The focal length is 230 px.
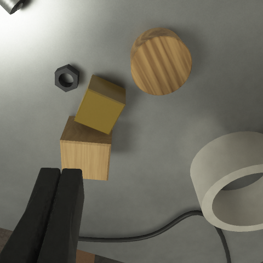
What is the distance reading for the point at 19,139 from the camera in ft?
0.790

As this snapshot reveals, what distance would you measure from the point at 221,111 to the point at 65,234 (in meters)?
0.196

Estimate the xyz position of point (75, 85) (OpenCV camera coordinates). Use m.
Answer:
(-0.048, -0.040, 0.198)

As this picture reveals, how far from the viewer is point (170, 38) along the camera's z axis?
0.524ft

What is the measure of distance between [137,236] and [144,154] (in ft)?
0.500

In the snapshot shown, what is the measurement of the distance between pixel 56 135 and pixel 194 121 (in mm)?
141

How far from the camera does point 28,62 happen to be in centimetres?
19.6

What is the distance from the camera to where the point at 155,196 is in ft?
0.964

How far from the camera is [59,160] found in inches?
10.18

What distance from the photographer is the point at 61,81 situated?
0.661ft

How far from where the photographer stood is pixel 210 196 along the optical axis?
22.3 cm

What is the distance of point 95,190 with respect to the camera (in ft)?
0.940

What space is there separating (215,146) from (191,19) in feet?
0.398

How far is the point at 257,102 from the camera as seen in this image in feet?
0.734

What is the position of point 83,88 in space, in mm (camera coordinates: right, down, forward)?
(-44, -39, 211)

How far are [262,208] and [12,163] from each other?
0.277 m

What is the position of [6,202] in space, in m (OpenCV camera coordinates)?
(-0.163, 0.093, 0.297)
